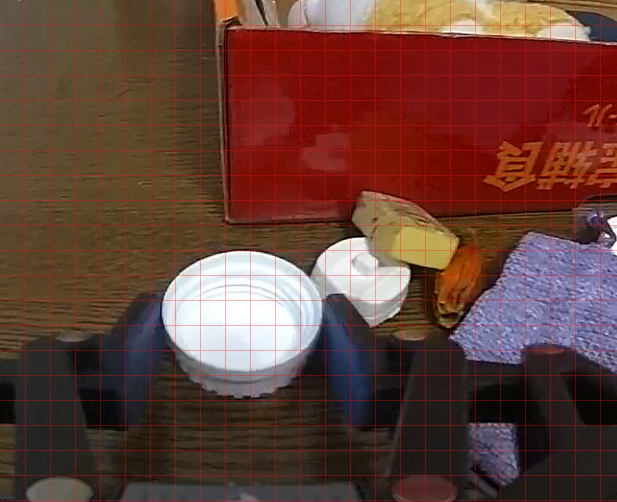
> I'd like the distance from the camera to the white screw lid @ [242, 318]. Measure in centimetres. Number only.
13.8
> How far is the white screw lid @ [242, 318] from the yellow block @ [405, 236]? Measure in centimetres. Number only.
6.3
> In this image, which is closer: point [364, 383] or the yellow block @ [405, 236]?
point [364, 383]
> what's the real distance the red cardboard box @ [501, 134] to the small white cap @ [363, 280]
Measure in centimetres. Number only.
6.7
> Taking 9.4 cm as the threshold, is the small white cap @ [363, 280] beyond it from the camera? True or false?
True.
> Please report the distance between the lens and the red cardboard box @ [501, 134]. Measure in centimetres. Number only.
19.5
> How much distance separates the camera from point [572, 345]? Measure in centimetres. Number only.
16.0
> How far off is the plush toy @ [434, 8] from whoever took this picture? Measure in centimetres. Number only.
21.9
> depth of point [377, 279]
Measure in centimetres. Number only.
18.3
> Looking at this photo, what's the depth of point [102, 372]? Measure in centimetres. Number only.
10.1
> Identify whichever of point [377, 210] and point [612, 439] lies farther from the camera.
point [377, 210]
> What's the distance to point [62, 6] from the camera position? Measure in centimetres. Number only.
35.1
